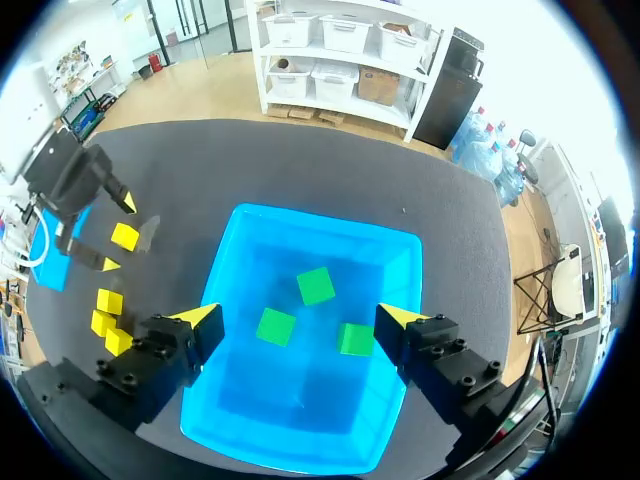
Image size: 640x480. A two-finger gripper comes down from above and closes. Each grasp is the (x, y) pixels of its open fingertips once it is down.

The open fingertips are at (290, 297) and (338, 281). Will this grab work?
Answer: Yes

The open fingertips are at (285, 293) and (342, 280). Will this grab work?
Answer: Yes

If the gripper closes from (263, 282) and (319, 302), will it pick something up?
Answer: No

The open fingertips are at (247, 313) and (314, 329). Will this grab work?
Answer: Yes

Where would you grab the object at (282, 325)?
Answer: [[255, 317], [303, 334]]

